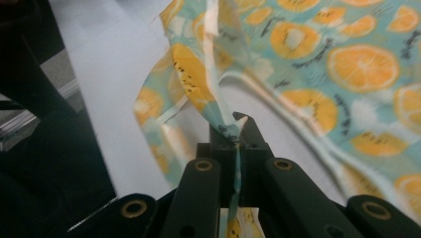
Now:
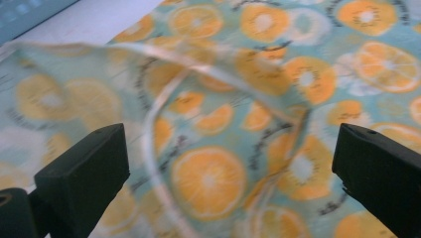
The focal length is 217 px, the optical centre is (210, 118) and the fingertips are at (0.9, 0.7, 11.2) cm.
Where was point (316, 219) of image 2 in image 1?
out of view
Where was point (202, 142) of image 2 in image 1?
[349, 42]
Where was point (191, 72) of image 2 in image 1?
out of view
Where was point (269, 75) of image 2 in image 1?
out of view
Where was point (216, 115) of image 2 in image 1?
[360, 23]
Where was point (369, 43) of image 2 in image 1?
out of view
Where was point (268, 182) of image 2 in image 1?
out of view
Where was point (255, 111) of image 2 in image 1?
[401, 18]
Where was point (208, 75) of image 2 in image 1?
out of view
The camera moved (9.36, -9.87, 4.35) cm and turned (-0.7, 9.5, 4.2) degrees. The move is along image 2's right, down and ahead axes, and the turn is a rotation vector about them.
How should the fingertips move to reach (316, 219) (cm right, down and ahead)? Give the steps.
In image 1: out of view, so can't triangulate
Estimated depth ≈ 13.8 cm
Right of the camera = (x − centre x) × depth ÷ focal length = (316 − 210) × 13.8 ÷ 217 = 6.7 cm
Down from the camera = (y − centre y) × depth ÷ focal length = (219 − 118) × 13.8 ÷ 217 = 6.4 cm
From the fingertips = (right, down, depth) − fingertips = (6.7, 6.4, 13.8) − (0.9, 0.7, 11.2) = (5.8, 5.7, 2.6) cm
Between the fingers? no
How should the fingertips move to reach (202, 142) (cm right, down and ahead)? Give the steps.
In image 1: (349, 42)
Lens distortion: small
With the camera's turn undone = (349, 42) rotated by (0.7, -9.5, -4.2) degrees = (298, 37)
Parallax in y = 37 − 142 = -105 px
Pixels from centre = 37 − 118 = -81 px
Depth = (focal length × move down − pixels from centre × move ahead) ÷ parallax = (217 × (-9.87) − (-81) × 4.35) ÷ (-105) = (-2141.79 − (-352.35)) ÷ (-105) = -1789.44 ÷ (-105) = 17.0 cm
Right of the camera = (x − centre x) × depth ÷ focal length = (202 − 210) × 17.0 ÷ 217 = -0.6 cm
Down from the camera = (y − centre y) × depth ÷ focal length = (142 − 118) × 17.0 ÷ 217 = 1.9 cm
From the fingertips = (right, down, depth) − fingertips = (-0.6, 1.9, 17.0) − (0.9, 0.7, 11.2) = (-1.5, 1.2, 5.8) cm
Between the fingers? no
